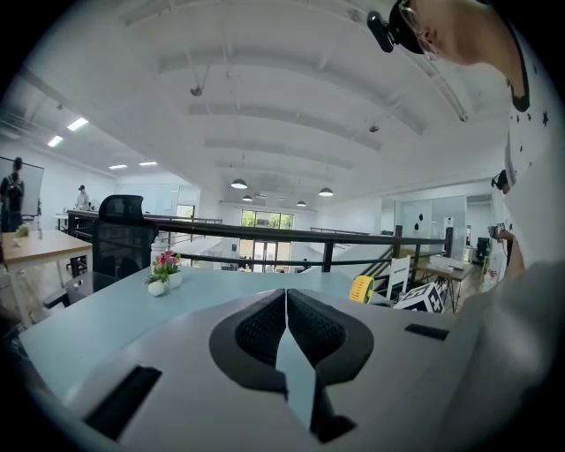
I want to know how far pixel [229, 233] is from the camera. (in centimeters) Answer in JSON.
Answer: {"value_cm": 81.8}
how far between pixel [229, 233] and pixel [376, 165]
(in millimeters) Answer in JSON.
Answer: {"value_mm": 5145}
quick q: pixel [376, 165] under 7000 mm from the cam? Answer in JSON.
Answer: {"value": true}
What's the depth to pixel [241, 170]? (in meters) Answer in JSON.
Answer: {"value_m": 5.129}
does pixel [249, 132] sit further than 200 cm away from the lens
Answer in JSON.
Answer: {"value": true}
